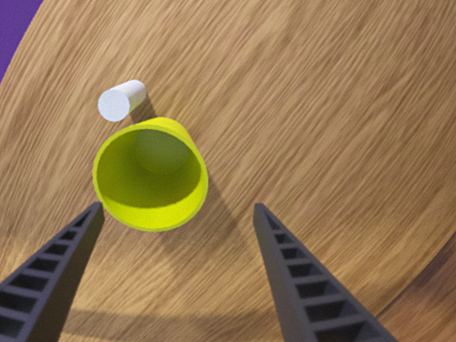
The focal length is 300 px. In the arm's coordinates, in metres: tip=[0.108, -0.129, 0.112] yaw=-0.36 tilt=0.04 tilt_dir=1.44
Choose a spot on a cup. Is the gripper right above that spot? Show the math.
Cup: pixel (151, 175)
Going straight down, the gripper lands at: (186, 144)
Gap right in the picture ≈ -0.035 m
Gap up in the picture ≈ -0.052 m
Picture right, in the arm's axes = (cos(yaw), sin(yaw)) = (cos(-0.36), sin(-0.36)) = (0.936, -0.352)
Picture up, in the arm's axes = (-sin(yaw), cos(yaw)) = (0.352, 0.936)
Move = gap right × picture right + gap up × picture up = -0.035 × (0.936, -0.352) + (-0.052) × (0.352, 0.936) = (-0.051, -0.036) m
Goal = tip + move = (0.108, -0.129) + (-0.051, -0.036) = (0.057, -0.165) m
Distance to move = √((-0.051)² + (-0.036)²) = 0.062 m
Lined up (within 0.02 m)? 0.062 ≥ 0.02, so no
